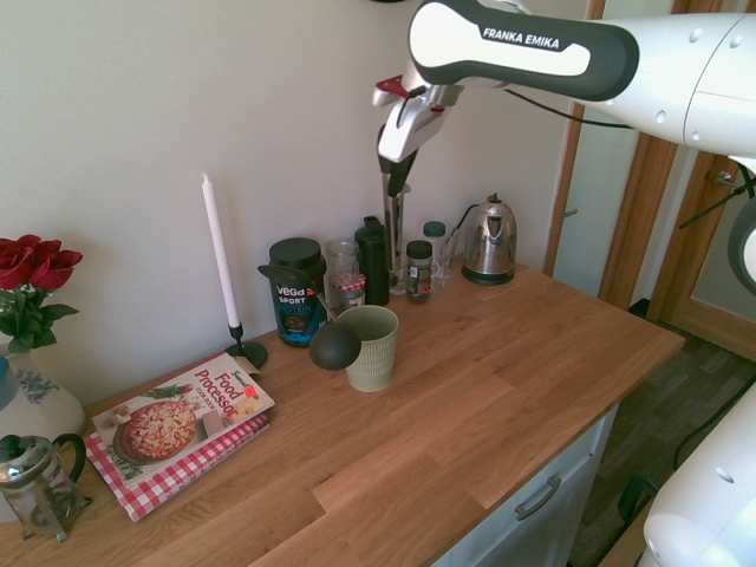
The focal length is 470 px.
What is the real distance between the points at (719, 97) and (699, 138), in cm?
4.0
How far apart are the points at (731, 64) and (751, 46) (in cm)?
1.7
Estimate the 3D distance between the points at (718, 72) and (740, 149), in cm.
6.7
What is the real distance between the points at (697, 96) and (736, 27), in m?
0.056
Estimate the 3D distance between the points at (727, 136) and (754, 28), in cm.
8.1
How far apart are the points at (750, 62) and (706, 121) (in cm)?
4.8
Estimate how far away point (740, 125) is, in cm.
37.4
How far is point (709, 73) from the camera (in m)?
0.376
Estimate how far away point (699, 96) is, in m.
0.384
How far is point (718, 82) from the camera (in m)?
0.373
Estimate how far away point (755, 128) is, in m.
0.368
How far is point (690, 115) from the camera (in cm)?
39.6
